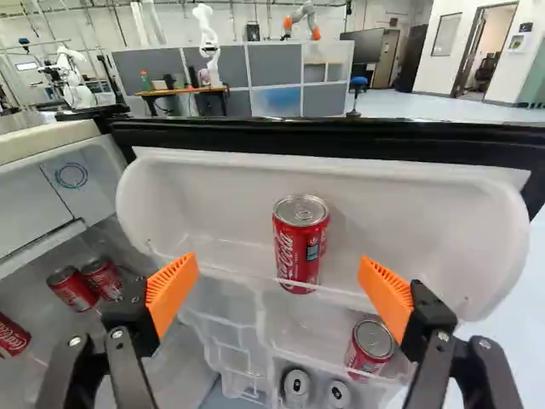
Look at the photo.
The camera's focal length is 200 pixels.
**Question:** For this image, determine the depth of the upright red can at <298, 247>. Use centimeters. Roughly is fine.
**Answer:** Approximately 19 cm.

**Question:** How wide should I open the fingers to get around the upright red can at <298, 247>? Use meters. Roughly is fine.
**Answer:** Roughly 0.05 m.

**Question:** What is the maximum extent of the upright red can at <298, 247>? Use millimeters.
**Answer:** close to 92 mm

